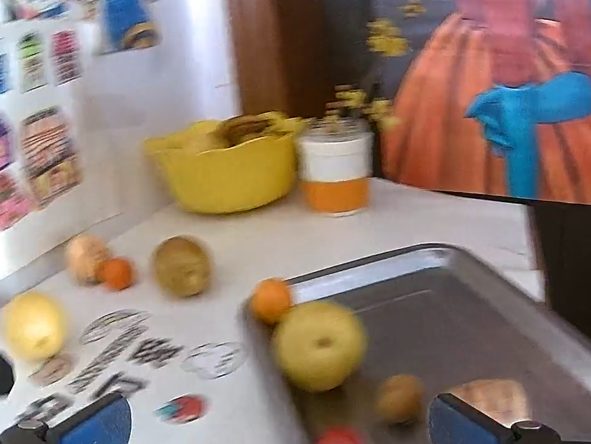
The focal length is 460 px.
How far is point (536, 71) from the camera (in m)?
0.66
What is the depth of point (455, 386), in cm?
27.0
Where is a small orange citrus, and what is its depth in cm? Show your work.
Location: (272, 296)
Opposite edges: (257, 317), (285, 282)
Span in the image = √((285 − 257)² + (317 − 282)²) = 45 px
Actual span ≈ 3.4 cm
Distance = focal length × actual span ÷ span in the image = 460 × 3.4 ÷ 45 = 34.8 cm
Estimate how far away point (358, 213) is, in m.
0.55
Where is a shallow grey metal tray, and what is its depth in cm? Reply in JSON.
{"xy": [441, 319], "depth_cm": 33.3}
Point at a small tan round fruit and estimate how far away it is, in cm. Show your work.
Location: (399, 394)
Opposite edges: (399, 374), (399, 423)
Span in the image = 423 − 374 = 49 px
Actual span ≈ 2.8 cm
Distance = focal length × actual span ÷ span in the image = 460 × 2.8 ÷ 49 = 26.3 cm
